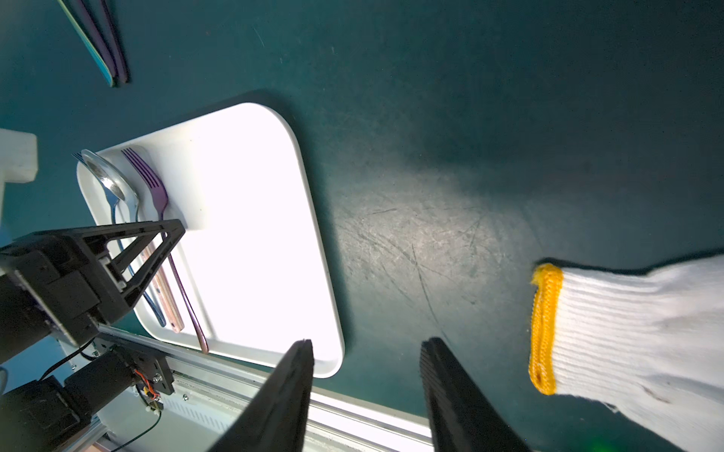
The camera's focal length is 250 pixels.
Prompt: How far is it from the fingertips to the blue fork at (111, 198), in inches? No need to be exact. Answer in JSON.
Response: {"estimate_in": 14}

